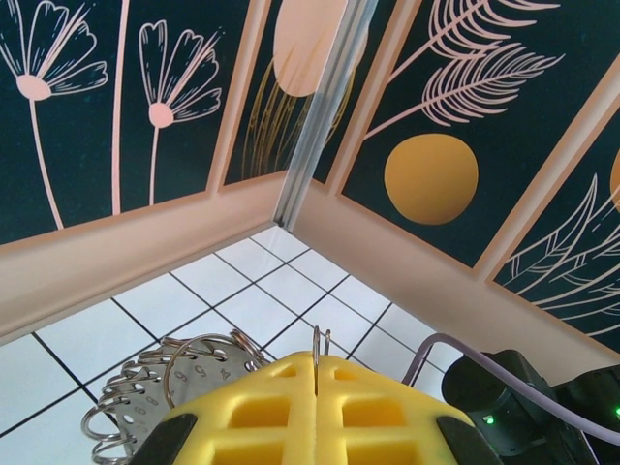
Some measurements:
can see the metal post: yes
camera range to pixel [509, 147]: 65.2 centimetres
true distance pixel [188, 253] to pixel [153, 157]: 21.0 centimetres
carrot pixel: can't see any carrot
